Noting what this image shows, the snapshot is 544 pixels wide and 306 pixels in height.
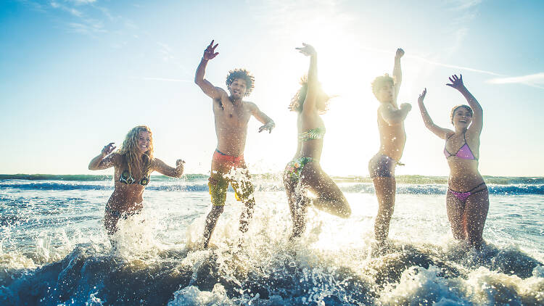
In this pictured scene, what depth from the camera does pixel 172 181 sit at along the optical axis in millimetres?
22047

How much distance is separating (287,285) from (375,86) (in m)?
2.85

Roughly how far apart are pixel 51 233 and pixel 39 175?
28306 millimetres

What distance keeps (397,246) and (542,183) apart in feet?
64.7

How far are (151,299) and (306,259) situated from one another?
1.65 m

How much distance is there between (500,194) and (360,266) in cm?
1396

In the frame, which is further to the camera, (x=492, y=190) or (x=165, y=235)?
(x=492, y=190)

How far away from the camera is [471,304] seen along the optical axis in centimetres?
236

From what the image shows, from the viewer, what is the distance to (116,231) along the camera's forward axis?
12.8 feet

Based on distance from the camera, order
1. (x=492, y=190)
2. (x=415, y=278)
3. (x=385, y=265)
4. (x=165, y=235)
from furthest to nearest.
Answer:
1. (x=492, y=190)
2. (x=165, y=235)
3. (x=385, y=265)
4. (x=415, y=278)

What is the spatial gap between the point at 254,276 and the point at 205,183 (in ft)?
55.6

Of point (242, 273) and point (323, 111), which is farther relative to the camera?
point (323, 111)

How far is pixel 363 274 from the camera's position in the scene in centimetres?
299

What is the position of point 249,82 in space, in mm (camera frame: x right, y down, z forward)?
(-392, -1213, 4914)

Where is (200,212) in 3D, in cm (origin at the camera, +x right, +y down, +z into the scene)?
(-193, 161, 773)

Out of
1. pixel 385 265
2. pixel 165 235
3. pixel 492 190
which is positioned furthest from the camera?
pixel 492 190

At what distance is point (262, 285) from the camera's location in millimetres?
2877

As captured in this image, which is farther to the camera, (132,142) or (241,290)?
(132,142)

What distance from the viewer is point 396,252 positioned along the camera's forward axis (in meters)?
3.72

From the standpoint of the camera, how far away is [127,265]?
337cm

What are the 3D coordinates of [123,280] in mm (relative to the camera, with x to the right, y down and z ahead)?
(-1572, 1349, 3035)

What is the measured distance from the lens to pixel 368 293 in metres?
2.68

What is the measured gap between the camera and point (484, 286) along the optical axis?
2559mm
